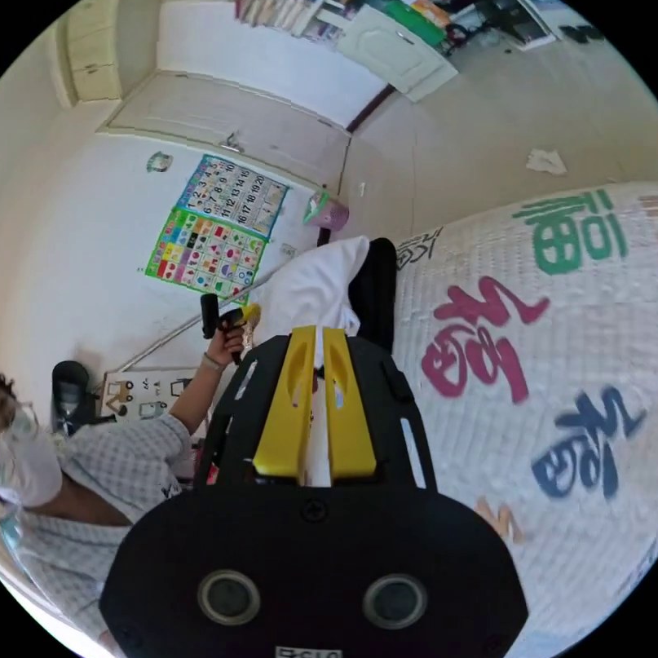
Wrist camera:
Operator: Relative to the camera, is the spot at pixel <497, 234> nearer than the spot at pixel <184, 364>?
Robot: yes
Operator: How far does the spot at pixel <143, 267> lie from the point of view of this shot? Use a full sentence.
Robot: The camera's distance to the spot at pixel <143, 267> comes out to 1.196 meters.
Operator: Where along the depth axis is the spot at pixel <159, 282>, counting from the camera? Use a full sentence.
Robot: Along the camera's viewing axis, the spot at pixel <159, 282> is 1.258 meters out.
Operator: How far from the camera would you say the spot at pixel <471, 438> is? Use a full sentence.
Robot: The z-distance from the camera to the spot at pixel <471, 438> is 0.202 meters.
Operator: Camera distance of the spot at pixel <215, 227>? Use a full sentence.
Robot: The spot at pixel <215, 227> has a depth from the camera of 1.415 meters.
Operator: need distance the spot at pixel <143, 267> to the spot at pixel <215, 227>
Use a full sentence.
Robot: The actual distance between the spot at pixel <143, 267> and the spot at pixel <215, 227> is close to 0.574 meters.
Operator: Estimate how far from the lens the spot at pixel <492, 165> is. Use a full sentence.
Robot: The range from the camera to the spot at pixel <492, 165> is 0.660 meters.
